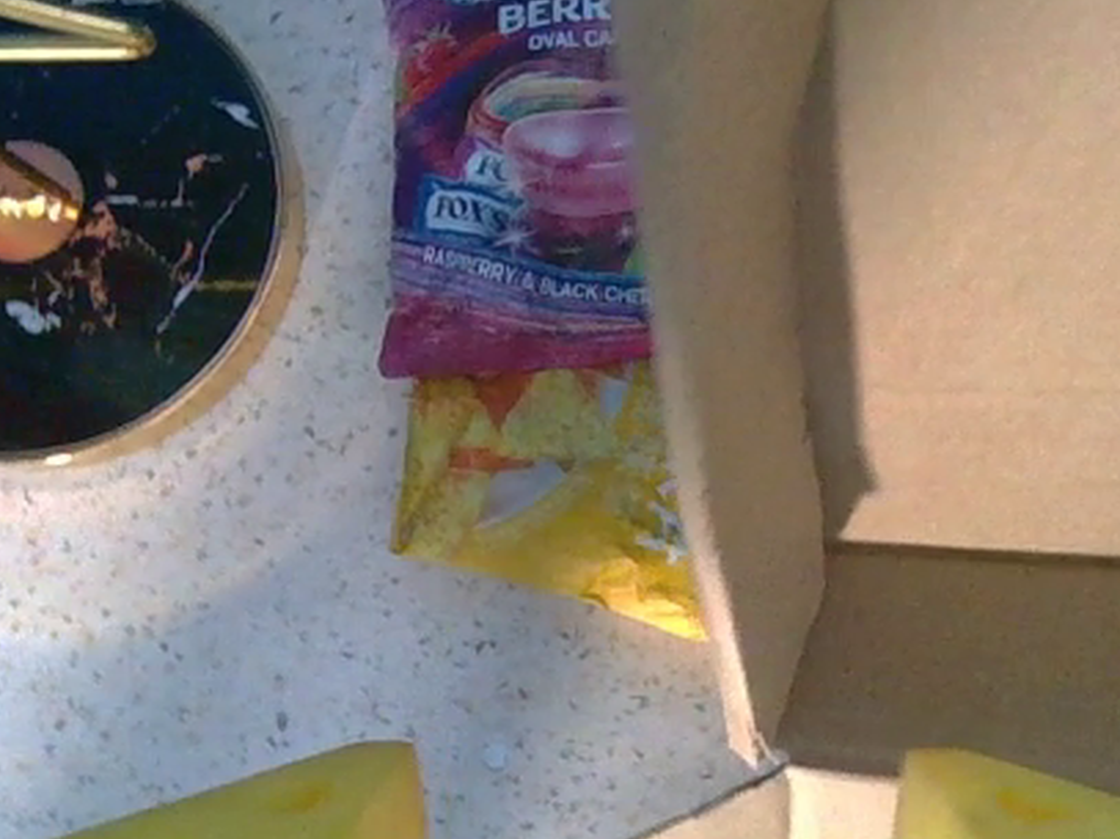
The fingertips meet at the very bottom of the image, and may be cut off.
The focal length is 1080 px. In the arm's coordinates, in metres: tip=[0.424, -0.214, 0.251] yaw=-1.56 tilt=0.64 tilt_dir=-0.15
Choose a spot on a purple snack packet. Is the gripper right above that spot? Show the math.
Purple snack packet: pixel (521, 138)
Where the gripper would land: (575, 644)
Gap right in the picture: about -0.017 m
Gap up in the picture: about 0.143 m
Picture right, in the arm's axes = (cos(yaw), sin(yaw)) = (cos(-1.56), sin(-1.56)) = (0.011, -1.000)
Picture up, in the arm's axes = (-sin(yaw), cos(yaw)) = (1.000, 0.011)
Move = gap right * picture right + gap up * picture up = -0.017 * (0.011, -1.000) + 0.143 * (1.000, 0.011) = (0.143, 0.019) m
New position = tip + move = (0.424, -0.214) + (0.143, 0.019) = (0.567, -0.195) m
Distance to move = sqrt(0.143^2 + 0.019^2) = 0.144 m
Lined up (within 0.02 m)? 0.144 >= 0.02, so no
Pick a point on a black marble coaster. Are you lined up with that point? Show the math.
Black marble coaster: pixel (26, 207)
Where the gripper would land: (575, 644)
Gap right in the picture: about -0.162 m
Gap up in the picture: about 0.126 m
Picture right, in the arm's axes = (cos(yaw), sin(yaw)) = (cos(-1.56), sin(-1.56)) = (0.011, -1.000)
Picture up, in the arm's axes = (-sin(yaw), cos(yaw)) = (1.000, 0.011)
Move = gap right * picture right + gap up * picture up = -0.162 * (0.011, -1.000) + 0.126 * (1.000, 0.011) = (0.124, 0.163) m
New position = tip + move = (0.424, -0.214) + (0.124, 0.163) = (0.548, -0.051) m
Distance to move = sqrt(0.124^2 + 0.163^2) = 0.205 m
Lined up (within 0.02 m)? 0.205 >= 0.02, so no
